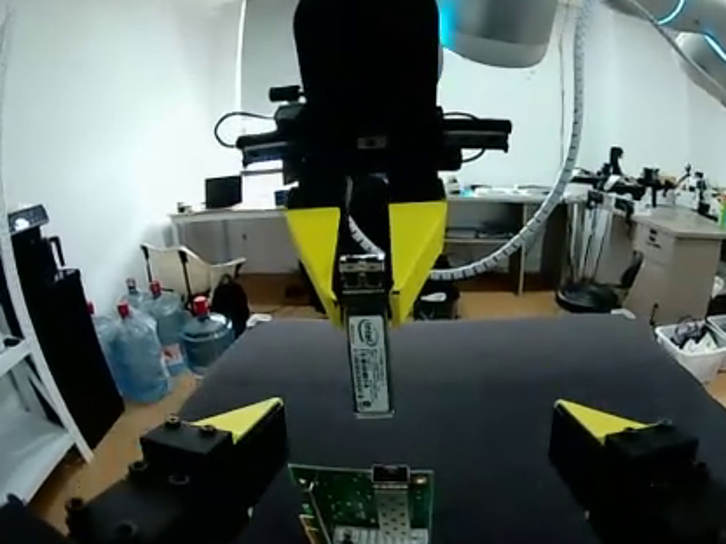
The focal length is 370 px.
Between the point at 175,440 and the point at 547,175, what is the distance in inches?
121.01

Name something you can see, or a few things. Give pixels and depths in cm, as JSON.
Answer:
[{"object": "network card", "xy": [363, 516], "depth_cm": 15.3}]

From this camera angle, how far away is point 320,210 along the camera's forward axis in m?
0.170

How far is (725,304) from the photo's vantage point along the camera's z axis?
4.524 ft

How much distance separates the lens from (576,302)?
1418 mm

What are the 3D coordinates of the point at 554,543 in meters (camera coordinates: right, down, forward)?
(0.140, 0.216, 0.200)

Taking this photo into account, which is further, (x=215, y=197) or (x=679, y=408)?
(x=215, y=197)

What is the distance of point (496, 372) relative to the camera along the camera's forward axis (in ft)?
1.460

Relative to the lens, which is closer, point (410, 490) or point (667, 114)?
point (410, 490)

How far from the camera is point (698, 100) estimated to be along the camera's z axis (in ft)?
6.377

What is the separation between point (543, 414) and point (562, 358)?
5.26 inches

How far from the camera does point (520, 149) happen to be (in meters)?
2.608

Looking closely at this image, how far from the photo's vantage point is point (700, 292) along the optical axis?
1.337m

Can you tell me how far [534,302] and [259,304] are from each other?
2.088 metres

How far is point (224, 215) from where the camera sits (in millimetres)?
2398

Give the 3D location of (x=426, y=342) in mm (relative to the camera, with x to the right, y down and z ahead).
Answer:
(94, 106, 538)

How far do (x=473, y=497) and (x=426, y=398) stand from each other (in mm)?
156

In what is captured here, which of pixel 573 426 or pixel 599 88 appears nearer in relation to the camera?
pixel 573 426
